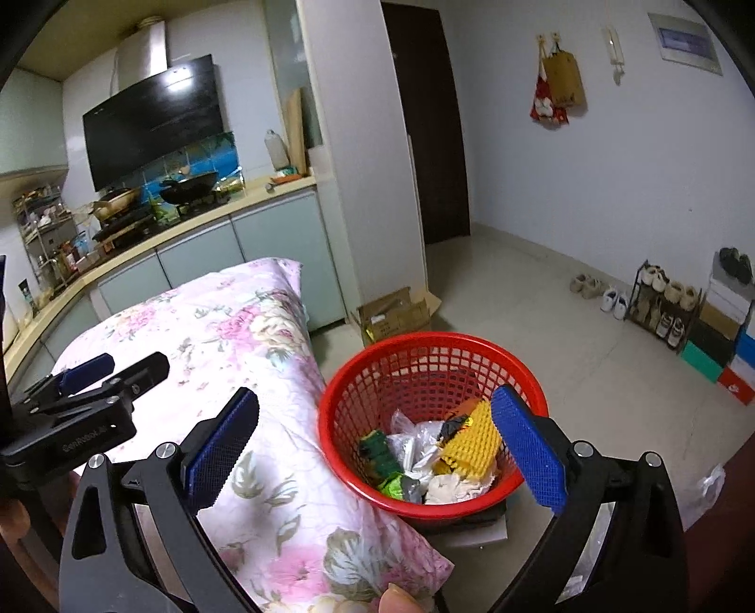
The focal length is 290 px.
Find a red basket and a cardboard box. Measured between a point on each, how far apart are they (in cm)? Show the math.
Red basket: at (420, 373), depth: about 34.2 cm
Cardboard box: at (402, 311), depth: about 112.5 cm
Offset in the image plane: about 8.6 cm
Depth offset = 112.5 - 34.2 = 78.3 cm
Distance = sqrt(offset in the image plane^2 + depth offset^2) = sqrt(8.6^2 + 78.3^2) = 78.8 cm
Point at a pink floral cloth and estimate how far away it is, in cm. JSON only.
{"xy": [305, 545], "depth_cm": 13.8}
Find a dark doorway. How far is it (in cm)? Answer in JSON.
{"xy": [433, 84], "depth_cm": 165.5}
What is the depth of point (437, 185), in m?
2.089
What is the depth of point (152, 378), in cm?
12.9
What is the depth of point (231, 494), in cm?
17.1
